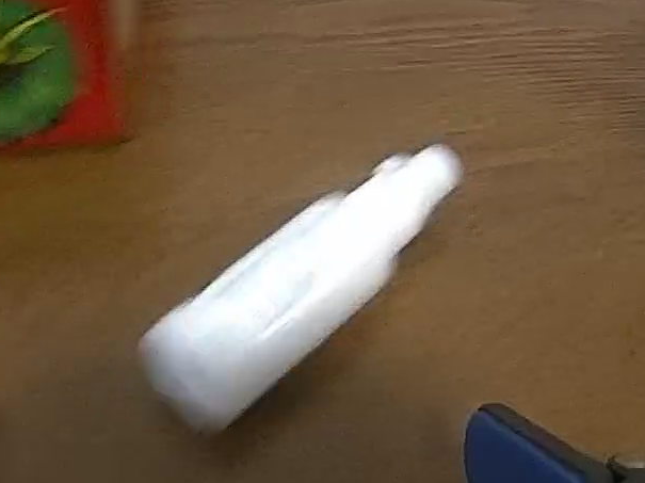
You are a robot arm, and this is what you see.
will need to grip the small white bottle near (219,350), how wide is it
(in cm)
Probably around 2.7 centimetres.
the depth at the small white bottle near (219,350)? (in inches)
That's 6.7 inches.
